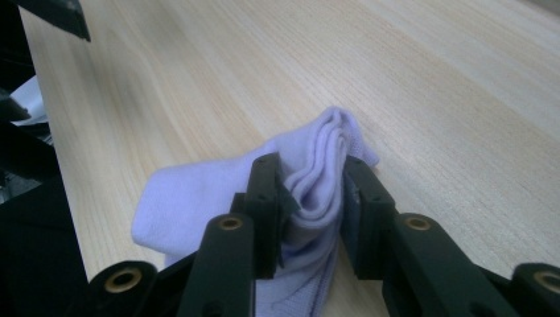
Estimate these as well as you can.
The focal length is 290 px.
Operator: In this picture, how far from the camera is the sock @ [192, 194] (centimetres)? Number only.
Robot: 9.6
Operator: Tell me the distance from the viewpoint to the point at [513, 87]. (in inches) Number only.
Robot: 4.3
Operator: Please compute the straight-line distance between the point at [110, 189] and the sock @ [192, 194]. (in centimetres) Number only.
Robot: 8.7
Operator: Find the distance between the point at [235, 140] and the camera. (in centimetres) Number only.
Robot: 14.1
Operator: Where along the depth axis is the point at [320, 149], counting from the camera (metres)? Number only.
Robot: 0.089
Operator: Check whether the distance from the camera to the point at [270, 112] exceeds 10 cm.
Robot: Yep.
